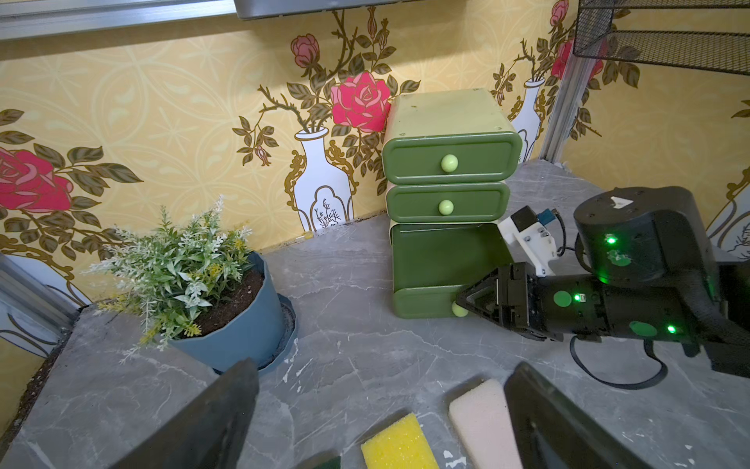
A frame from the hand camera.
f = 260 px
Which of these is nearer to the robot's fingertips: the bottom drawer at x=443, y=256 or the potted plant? potted plant
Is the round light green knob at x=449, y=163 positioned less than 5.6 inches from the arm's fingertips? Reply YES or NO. NO
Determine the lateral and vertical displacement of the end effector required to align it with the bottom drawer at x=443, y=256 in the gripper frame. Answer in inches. right by 4.1, then down by 5.4
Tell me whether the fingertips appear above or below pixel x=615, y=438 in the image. above
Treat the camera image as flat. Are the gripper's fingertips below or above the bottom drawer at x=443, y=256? below
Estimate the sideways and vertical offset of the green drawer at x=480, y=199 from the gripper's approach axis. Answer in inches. right by 6.5, then down by 2.5
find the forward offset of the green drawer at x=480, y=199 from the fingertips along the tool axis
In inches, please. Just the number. 12.9
